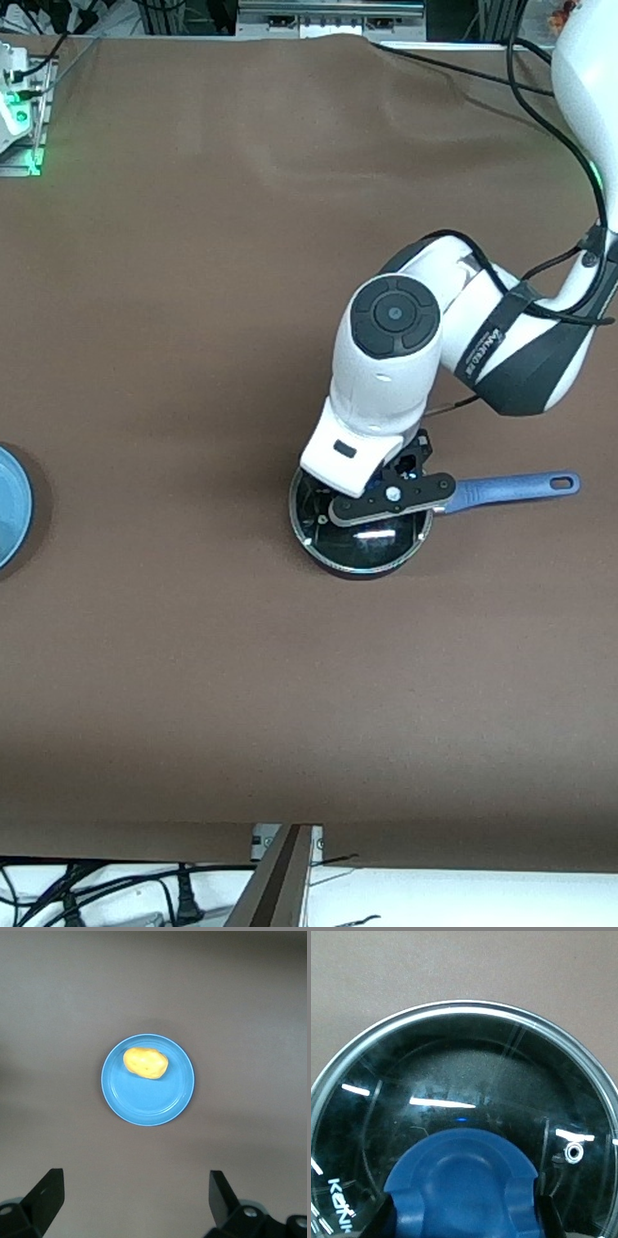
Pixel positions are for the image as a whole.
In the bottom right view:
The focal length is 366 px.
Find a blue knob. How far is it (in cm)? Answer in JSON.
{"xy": [462, 1207], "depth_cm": 14.0}
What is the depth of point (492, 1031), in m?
0.198
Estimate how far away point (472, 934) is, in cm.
26.7
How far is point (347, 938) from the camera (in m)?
0.262
